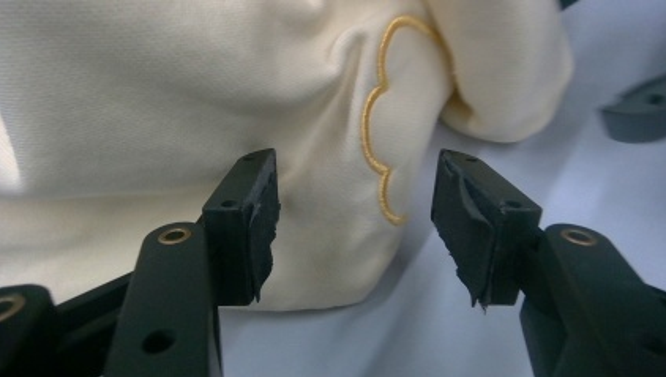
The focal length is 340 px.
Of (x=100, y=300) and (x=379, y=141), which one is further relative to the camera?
(x=379, y=141)

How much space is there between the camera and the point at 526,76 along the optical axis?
4.45 inches

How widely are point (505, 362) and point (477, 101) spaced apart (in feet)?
0.281

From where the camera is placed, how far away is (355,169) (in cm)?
10.2

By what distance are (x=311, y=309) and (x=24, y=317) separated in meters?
0.077

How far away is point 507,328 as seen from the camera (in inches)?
4.06

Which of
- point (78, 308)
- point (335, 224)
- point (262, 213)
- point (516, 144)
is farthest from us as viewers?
point (516, 144)

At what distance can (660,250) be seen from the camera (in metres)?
0.108

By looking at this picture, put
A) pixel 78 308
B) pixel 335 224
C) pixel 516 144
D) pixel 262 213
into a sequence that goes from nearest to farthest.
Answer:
pixel 78 308 → pixel 262 213 → pixel 335 224 → pixel 516 144

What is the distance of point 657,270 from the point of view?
4.14 inches

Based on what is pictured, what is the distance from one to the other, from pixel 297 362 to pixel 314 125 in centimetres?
7.4

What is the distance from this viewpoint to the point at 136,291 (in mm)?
57

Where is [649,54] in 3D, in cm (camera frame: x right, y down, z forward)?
(13.8, -5.9, 14.9)

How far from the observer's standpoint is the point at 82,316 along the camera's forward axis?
63 mm

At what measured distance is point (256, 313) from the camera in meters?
0.117

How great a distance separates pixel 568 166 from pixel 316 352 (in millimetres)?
113

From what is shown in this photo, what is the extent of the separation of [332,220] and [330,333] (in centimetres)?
3.7

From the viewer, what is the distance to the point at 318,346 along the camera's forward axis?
0.354ft

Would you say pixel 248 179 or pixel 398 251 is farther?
pixel 398 251

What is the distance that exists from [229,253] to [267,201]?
0.018 meters

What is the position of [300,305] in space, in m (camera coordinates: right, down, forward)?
(-0.011, 0.039, 0.113)

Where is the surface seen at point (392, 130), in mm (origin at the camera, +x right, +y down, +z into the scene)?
(18, -18, 104)

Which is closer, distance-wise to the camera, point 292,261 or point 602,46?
point 292,261
